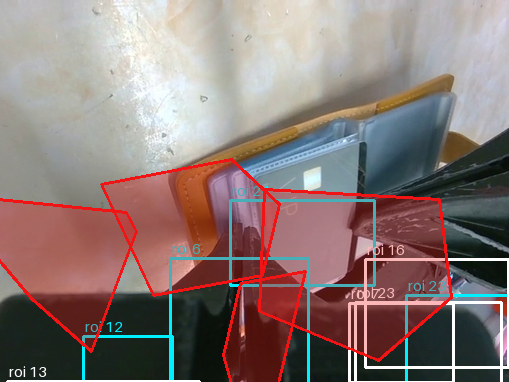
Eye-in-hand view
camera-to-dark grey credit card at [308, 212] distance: 0.161 m
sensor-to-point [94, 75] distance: 0.099 m
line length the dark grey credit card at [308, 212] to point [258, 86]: 0.061 m
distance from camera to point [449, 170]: 0.161 m
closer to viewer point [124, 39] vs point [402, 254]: point [124, 39]
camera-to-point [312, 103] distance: 0.163 m
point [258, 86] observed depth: 0.140 m
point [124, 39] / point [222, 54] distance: 0.036 m
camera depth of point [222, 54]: 0.124 m
